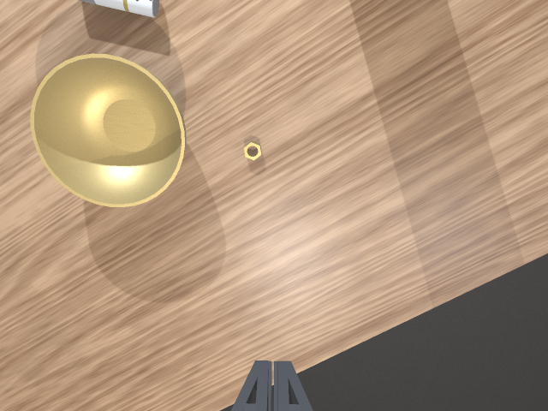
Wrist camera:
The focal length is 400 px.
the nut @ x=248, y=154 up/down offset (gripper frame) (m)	0.007 up
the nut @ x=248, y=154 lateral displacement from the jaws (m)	0.027 to the left
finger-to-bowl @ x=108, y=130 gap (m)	0.337
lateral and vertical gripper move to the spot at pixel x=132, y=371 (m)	0.180 to the left, 0.271 down
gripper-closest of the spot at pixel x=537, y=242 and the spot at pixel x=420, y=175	spot at pixel x=420, y=175
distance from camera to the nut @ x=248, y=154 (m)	0.397
